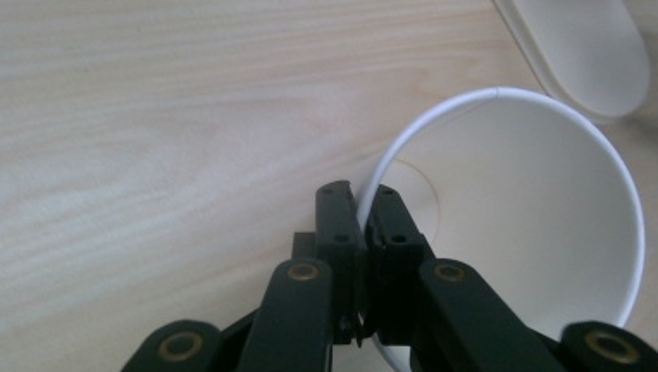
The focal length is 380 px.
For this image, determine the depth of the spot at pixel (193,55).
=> around 17.5 cm
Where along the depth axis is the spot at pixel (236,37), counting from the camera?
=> around 18.4 cm
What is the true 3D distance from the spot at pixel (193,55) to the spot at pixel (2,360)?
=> around 14.2 cm
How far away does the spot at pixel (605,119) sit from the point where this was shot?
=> around 24.9 cm
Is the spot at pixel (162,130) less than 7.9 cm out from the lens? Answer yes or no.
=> no
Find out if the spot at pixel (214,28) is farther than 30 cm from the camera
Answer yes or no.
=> no
